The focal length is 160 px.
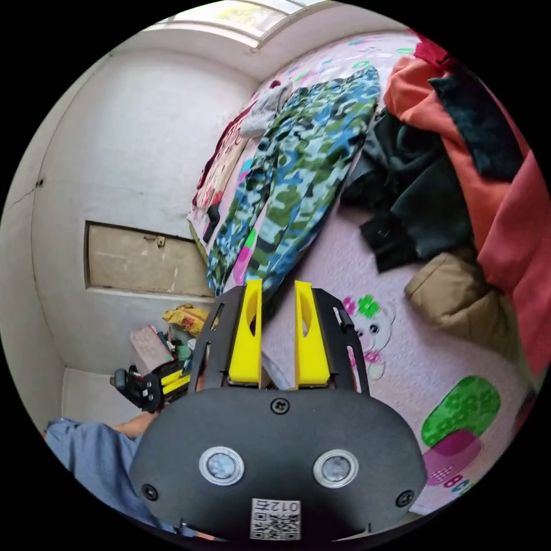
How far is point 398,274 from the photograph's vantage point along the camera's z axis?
23.7 centimetres

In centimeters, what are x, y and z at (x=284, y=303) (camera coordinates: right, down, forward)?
(2.0, 6.0, 43.0)

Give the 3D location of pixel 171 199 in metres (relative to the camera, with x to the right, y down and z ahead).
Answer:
(-1.558, -1.197, 1.920)

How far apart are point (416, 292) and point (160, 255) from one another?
9.589ft

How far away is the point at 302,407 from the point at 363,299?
28.1 cm

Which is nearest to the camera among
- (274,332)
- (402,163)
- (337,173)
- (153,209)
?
(402,163)

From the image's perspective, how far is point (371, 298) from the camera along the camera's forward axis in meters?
0.27

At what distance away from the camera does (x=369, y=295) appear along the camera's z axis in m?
0.27

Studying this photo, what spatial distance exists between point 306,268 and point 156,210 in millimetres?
2554

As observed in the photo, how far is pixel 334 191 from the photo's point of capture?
1.100ft

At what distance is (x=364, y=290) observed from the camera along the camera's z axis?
280mm

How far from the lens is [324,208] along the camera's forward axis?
35.1 centimetres

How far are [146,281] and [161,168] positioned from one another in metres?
1.75

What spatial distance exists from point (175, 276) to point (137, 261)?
72.5cm

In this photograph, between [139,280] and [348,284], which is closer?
[348,284]

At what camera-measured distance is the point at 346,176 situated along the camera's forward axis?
0.32 meters

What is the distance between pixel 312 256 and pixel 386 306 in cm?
20.6

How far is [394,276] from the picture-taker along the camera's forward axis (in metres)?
0.24

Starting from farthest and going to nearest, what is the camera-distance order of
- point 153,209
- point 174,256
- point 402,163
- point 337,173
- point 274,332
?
1. point 174,256
2. point 153,209
3. point 274,332
4. point 337,173
5. point 402,163

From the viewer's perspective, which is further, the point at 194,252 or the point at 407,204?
the point at 194,252

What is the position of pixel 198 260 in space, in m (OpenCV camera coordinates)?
(-1.372, -0.361, 2.648)

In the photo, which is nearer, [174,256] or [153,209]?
[153,209]

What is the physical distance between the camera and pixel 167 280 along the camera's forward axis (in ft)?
7.91
